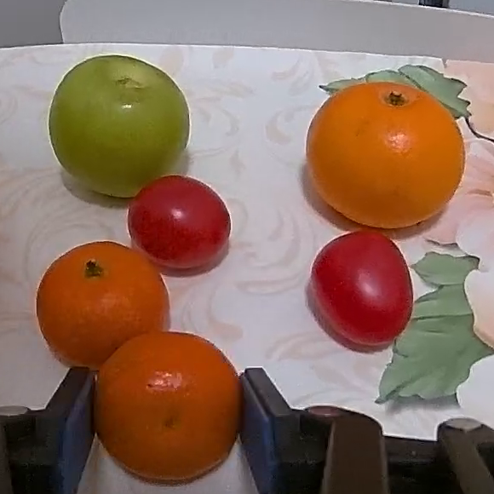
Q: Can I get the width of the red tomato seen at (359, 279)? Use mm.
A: 30 mm
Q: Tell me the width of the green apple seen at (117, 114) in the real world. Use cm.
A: 5.1 cm
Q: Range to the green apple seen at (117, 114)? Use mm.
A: 216 mm
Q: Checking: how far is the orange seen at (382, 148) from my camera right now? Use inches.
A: 7.9 in
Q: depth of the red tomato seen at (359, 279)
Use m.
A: 0.179 m
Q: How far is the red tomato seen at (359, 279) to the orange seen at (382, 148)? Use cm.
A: 4.9 cm
